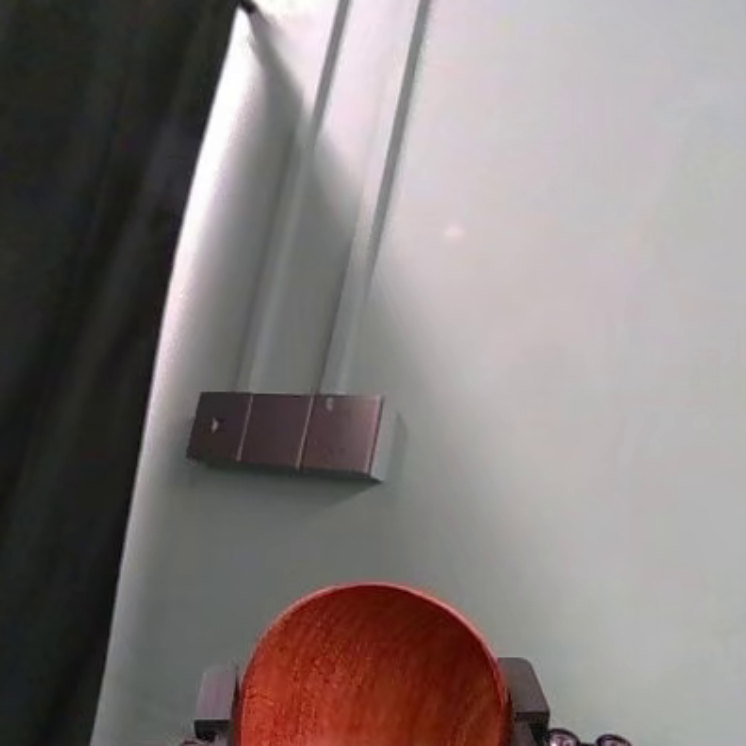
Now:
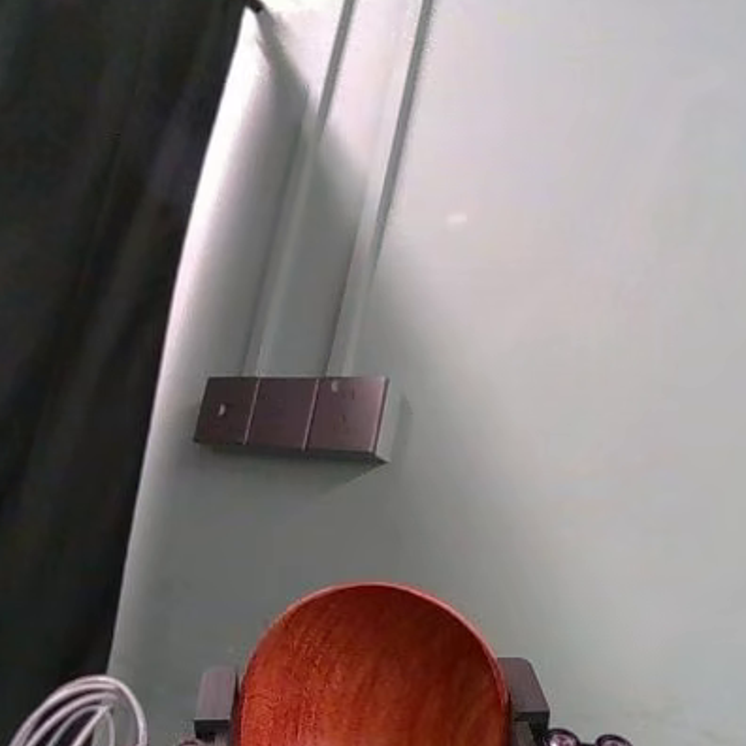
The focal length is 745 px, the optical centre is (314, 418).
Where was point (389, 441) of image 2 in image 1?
[384, 461]
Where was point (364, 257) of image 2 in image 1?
[359, 269]
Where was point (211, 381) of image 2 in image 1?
[204, 396]
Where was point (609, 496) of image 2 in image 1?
[608, 521]
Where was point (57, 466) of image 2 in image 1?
[49, 483]
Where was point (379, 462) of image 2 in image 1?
[374, 482]
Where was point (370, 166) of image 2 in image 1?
[365, 176]
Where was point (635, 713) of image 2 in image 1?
[633, 743]
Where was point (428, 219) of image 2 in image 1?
[425, 231]
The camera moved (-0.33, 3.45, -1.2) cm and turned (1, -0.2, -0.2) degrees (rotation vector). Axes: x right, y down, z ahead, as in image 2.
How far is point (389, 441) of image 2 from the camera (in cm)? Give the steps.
In image 1: (384, 461)
Lens distortion: small
With the camera's turn undone = (384, 461) rotated by (-1, 0.2, 0.2) degrees = (387, 474)
Disparity in y = 474 − 441 = 33 px
Pixels from centre = 474 − 418 = 56 px
Depth = (focal length × move down − pixels from centre × move ahead) / disparity = (745 × 3.45 − 56 × (-1.2)) / 33 = (2570.25 − (-67.2)) / 33 = 2637.45 / 33 = 79.9 cm
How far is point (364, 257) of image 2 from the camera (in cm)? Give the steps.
In image 1: (359, 269)
Lens distortion: small
With the camera's turn undone = (359, 269) rotated by (-1, 0.2, 0.2) degrees = (362, 283)
Disparity in y = 283 − 257 = 26 px
Pixels from centre = 283 − 418 = -135 px
Depth = (focal length × move down − pixels from centre × move ahead) / disparity = (745 × 3.45 − (-135) × (-1.2)) / 26 = (2570.25 − 162) / 26 = 2408.25 / 26 = 92.6 cm
